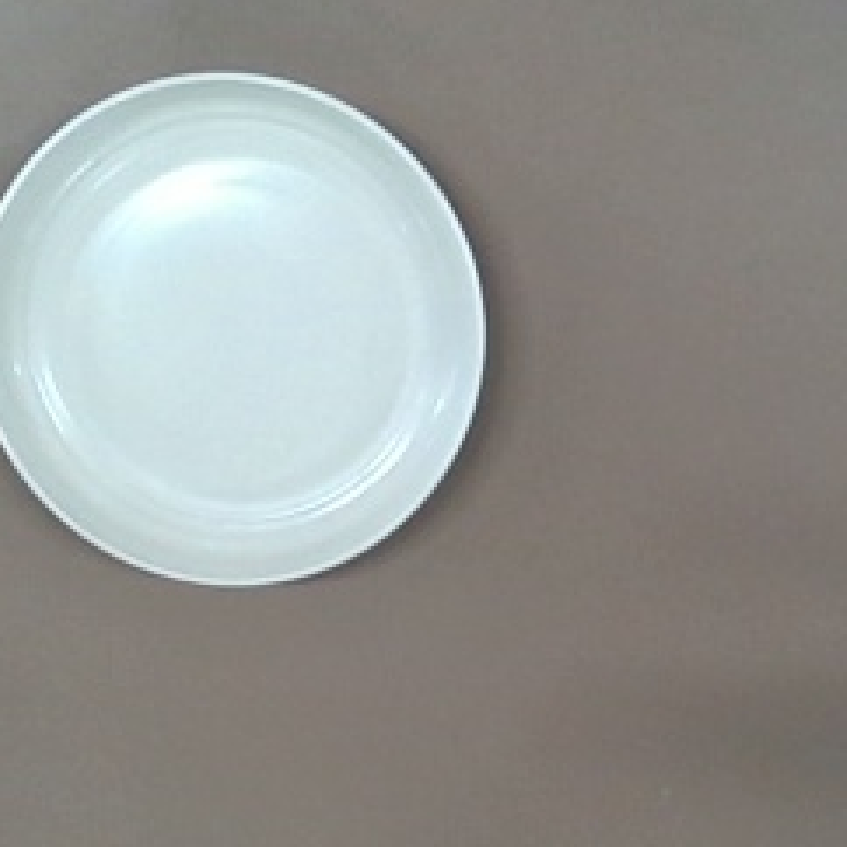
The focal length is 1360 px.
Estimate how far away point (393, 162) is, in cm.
52.0
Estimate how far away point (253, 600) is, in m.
0.57
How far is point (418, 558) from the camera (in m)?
0.57
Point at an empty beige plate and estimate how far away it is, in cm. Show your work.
Location: (229, 327)
Edges: (229, 75), (229, 586)
Size in pixels = 586 - 75 = 511 px
Physical size ~ 20.2 cm
Distance = focal length * physical size / size in pixels = 1360 * 20.2 / 511 = 53.8 cm
